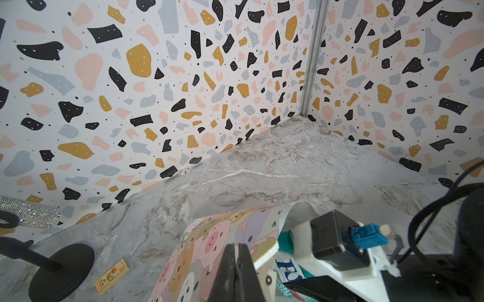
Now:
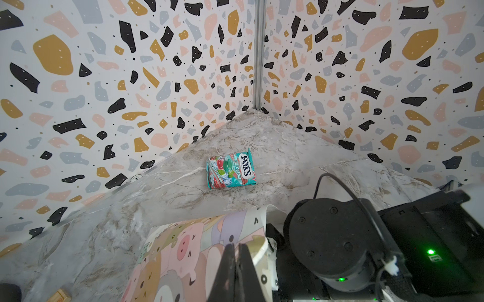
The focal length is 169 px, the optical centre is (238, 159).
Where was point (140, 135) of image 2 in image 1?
[193, 133]
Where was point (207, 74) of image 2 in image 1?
[259, 78]
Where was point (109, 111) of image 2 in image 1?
[172, 109]
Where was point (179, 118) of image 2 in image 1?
[228, 119]
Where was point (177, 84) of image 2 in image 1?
[230, 87]
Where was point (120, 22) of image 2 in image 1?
[192, 31]
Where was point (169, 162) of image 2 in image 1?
[214, 161]
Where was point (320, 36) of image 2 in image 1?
[390, 41]
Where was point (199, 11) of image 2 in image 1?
[260, 18]
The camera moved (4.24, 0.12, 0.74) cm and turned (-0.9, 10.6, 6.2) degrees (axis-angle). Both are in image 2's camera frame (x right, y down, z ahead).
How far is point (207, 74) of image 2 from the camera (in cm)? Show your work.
In image 1: (259, 78)
Lens distortion: small, but non-square pixels can throw off triangulation
Depth ≈ 60.3 cm
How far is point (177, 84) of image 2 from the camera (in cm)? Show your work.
In image 1: (230, 87)
Lens distortion: small, but non-square pixels can throw off triangulation
Depth ≈ 54.1 cm
